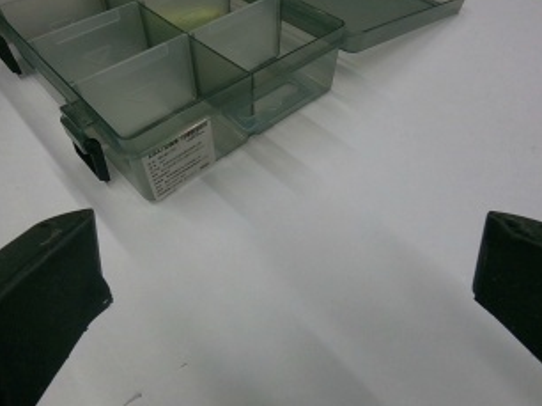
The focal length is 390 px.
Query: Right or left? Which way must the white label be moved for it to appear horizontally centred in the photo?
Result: Right.
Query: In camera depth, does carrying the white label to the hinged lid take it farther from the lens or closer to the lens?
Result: Farther.
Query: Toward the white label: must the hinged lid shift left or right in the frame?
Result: Left.
